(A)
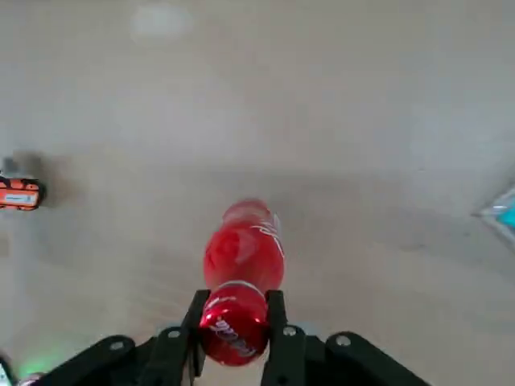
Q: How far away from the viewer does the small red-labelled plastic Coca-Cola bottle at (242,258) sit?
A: Close to 16.7 centimetres.
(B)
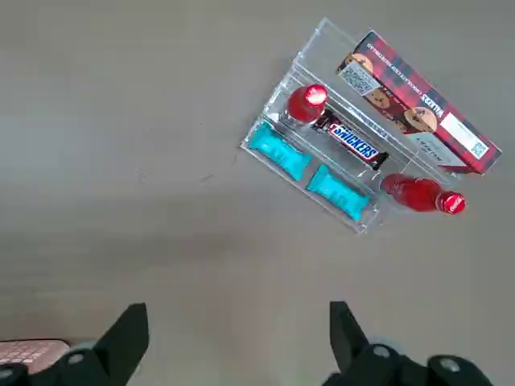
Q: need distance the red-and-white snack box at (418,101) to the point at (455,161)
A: Just about 10.6 centimetres.
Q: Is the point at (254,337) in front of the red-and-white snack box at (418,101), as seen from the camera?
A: No.
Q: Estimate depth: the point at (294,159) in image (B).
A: Around 59.1 centimetres.
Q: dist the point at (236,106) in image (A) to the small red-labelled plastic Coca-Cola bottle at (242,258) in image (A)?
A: Somewhere around 38.9 centimetres.
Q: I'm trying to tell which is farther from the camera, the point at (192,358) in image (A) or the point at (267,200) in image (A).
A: The point at (267,200) in image (A) is further.
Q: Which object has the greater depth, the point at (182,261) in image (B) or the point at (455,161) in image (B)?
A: My answer is the point at (182,261) in image (B).
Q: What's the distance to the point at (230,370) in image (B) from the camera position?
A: Looks like 70.0 centimetres.
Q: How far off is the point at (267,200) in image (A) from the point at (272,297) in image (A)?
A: About 37.2 centimetres, straight-line.
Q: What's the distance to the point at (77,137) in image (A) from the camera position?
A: I'd say 66.1 centimetres.
